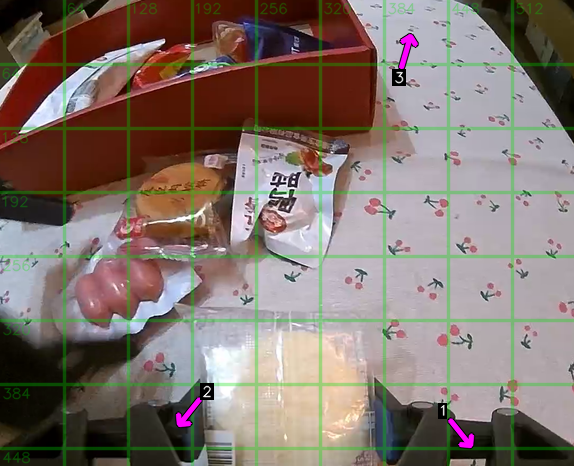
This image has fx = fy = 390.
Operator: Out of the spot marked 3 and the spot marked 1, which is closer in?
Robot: The spot marked 1
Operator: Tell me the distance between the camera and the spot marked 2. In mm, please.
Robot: 90 mm
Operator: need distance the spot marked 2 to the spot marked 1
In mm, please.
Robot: 74 mm
